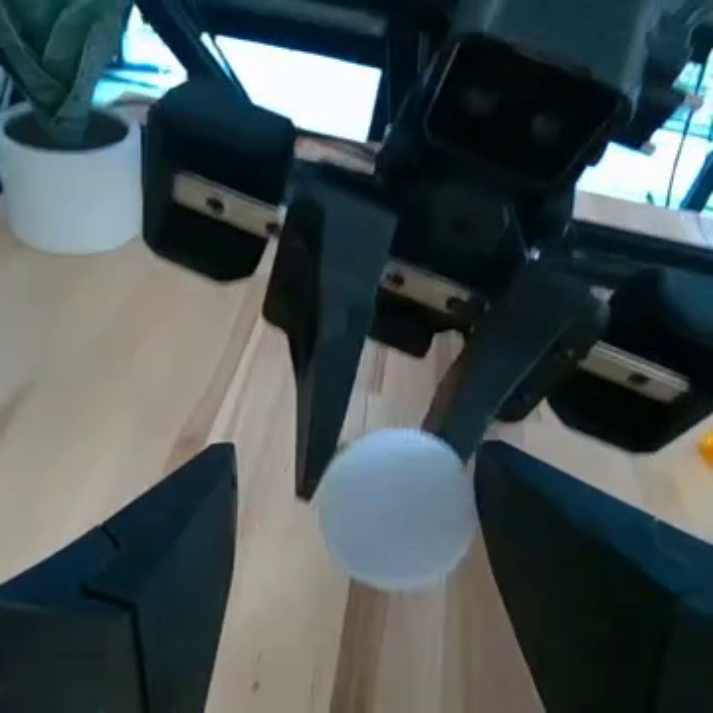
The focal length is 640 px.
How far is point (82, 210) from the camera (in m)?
0.43
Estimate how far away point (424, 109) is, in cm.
17.7
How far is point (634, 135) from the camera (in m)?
0.18
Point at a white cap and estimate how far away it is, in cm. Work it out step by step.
Location: (397, 488)
Endpoints: (322, 524), (471, 494)
Span in the image = sqrt((471 - 322)^2 + (524 - 494)^2) = 152 px
Actual span: about 2.5 cm
Distance = focal length * actual span / span in the image = 640 * 2.5 / 152 = 10.5 cm
